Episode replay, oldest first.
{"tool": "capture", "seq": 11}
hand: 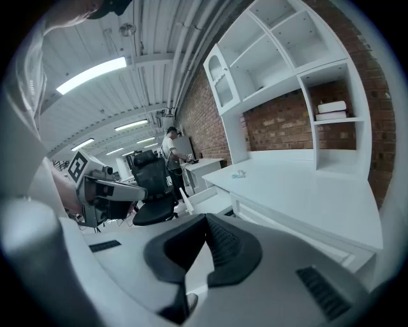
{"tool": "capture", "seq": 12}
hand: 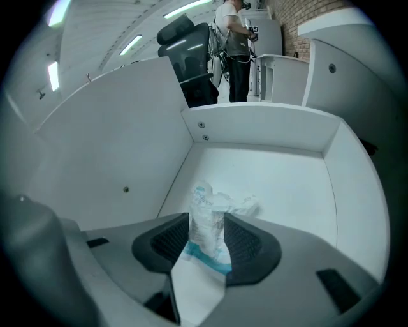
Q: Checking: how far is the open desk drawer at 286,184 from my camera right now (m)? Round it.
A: 0.1 m
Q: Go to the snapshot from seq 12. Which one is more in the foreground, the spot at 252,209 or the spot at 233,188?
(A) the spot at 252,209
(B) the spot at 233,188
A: A
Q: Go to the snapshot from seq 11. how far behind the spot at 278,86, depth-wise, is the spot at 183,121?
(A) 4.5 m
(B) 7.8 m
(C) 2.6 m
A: C
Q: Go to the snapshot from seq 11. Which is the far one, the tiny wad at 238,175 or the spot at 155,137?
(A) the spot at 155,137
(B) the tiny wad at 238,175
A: A
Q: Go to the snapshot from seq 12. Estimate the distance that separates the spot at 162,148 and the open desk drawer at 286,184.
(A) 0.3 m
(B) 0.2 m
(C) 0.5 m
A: B
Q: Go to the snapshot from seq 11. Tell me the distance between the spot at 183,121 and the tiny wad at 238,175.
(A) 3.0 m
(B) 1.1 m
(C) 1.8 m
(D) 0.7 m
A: A
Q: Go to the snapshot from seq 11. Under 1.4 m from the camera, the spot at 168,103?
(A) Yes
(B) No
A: B
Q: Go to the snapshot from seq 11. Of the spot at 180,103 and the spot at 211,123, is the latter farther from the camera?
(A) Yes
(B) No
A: B
